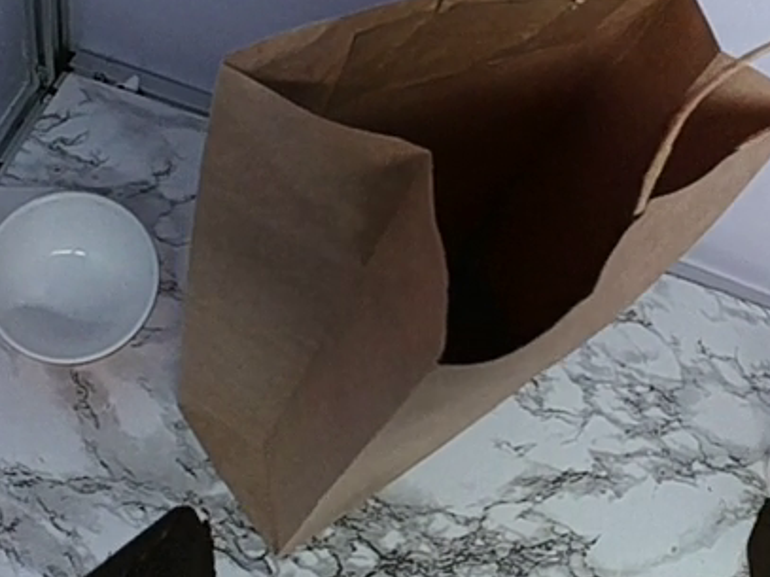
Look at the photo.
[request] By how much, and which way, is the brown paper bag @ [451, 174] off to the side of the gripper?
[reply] left by 0.014 meters
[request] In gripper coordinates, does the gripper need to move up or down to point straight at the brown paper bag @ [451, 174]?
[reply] down
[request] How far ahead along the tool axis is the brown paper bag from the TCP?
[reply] about 0.269 meters
